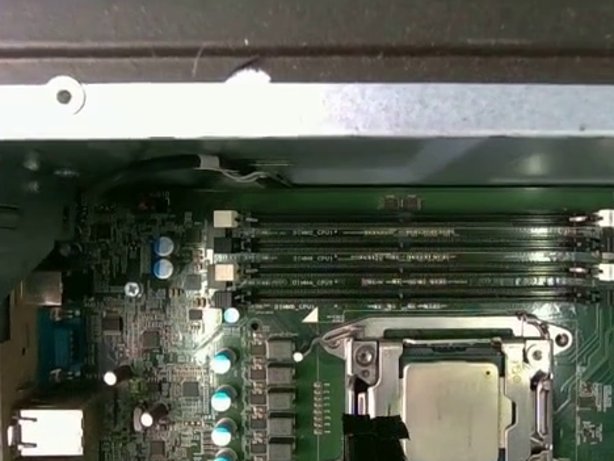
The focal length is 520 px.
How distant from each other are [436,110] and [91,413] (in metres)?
0.184

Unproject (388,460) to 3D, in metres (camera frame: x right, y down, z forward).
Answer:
(0.020, 0.056, 0.124)

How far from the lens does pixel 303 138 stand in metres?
0.066

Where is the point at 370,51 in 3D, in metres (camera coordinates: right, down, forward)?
(0.008, -0.022, 0.064)

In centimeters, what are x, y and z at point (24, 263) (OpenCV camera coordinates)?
(-8.6, 1.0, 16.2)

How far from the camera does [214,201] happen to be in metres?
0.215

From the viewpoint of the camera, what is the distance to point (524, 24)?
62 mm

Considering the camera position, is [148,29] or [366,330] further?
[366,330]

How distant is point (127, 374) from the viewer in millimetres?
214

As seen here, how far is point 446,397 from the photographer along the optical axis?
7.90 inches

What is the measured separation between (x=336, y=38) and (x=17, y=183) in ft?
0.391

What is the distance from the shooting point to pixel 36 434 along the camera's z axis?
0.188 m

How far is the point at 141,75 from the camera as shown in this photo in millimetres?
66

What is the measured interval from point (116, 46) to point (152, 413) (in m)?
0.173

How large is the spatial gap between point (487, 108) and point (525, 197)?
0.158m

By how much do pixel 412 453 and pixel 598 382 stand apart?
0.083 meters

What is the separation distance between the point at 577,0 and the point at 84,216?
201 mm

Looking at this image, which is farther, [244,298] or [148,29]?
[244,298]

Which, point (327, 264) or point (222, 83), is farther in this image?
point (327, 264)

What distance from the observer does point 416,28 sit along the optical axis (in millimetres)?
63

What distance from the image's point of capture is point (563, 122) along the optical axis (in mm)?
63
